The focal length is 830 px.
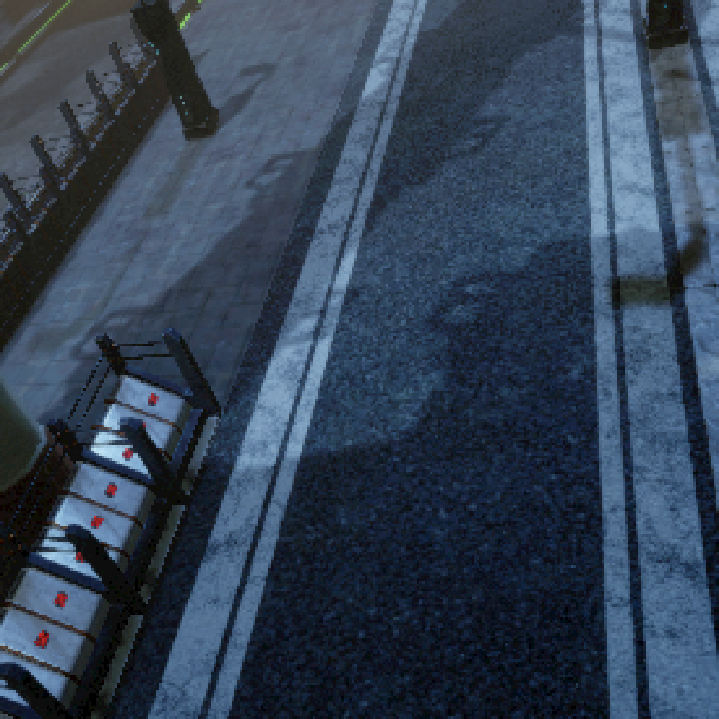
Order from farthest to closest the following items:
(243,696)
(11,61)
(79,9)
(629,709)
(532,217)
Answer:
1. (79,9)
2. (11,61)
3. (532,217)
4. (243,696)
5. (629,709)

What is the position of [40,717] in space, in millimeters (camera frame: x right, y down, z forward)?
(-2605, 2882, 6626)

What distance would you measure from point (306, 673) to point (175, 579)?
1.66 meters

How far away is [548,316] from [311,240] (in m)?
3.61

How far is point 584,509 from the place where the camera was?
7336mm

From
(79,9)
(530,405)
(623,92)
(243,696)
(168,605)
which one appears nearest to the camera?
(243,696)

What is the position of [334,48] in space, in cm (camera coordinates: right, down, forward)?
(-54, -603, 1582)

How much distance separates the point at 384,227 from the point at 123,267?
158 inches

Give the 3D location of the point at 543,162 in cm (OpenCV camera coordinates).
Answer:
(231, -259, 1113)

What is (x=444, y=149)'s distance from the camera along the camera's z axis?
12.0m

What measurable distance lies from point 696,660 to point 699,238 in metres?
4.69

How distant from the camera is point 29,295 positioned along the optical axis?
1202cm

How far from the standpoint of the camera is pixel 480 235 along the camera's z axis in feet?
34.0

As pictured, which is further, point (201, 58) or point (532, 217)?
point (201, 58)

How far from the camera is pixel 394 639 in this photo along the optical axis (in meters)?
6.89

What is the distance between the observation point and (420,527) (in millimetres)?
7584

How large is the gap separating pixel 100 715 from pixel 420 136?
8930 mm

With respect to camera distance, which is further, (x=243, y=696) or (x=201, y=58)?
(x=201, y=58)

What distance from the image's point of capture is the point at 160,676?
713cm

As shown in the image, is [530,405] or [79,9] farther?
[79,9]

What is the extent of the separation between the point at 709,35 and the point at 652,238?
462cm

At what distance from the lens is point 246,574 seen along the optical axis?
7.66 metres

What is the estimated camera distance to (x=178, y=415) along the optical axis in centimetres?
895
